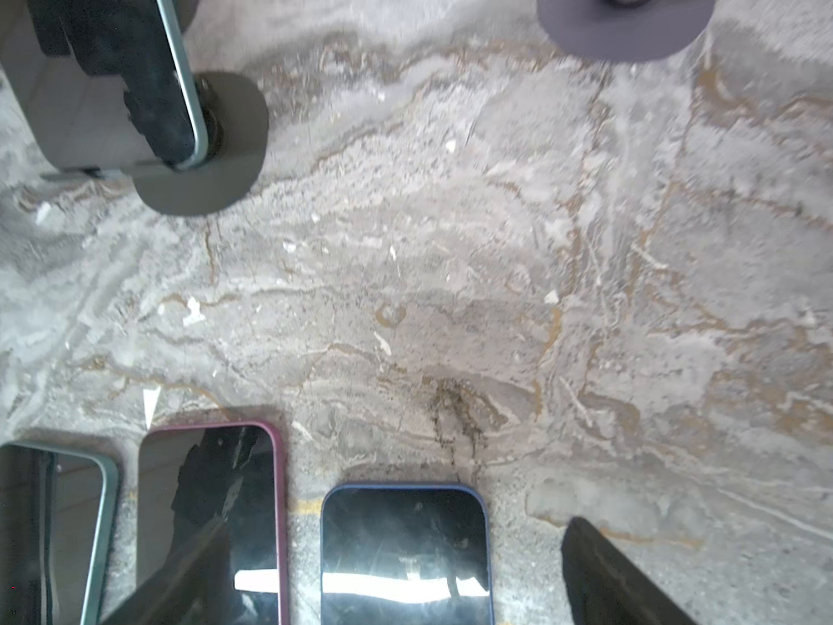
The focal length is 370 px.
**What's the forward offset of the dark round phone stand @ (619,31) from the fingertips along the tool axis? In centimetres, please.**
16.0

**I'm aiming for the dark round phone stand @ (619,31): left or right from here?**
right

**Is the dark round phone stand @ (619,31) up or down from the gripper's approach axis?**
up

